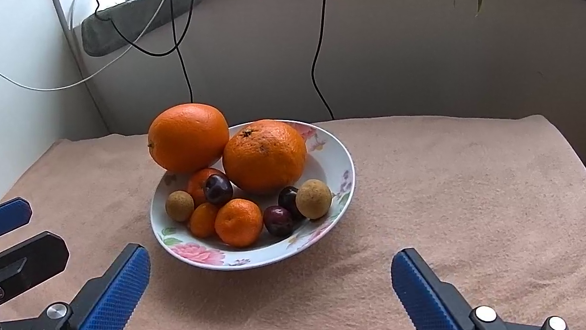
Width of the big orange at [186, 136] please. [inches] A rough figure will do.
3 in

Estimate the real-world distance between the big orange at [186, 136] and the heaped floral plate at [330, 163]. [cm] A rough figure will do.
13 cm

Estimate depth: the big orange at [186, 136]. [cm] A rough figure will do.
24 cm

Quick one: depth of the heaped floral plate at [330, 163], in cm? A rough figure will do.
26 cm

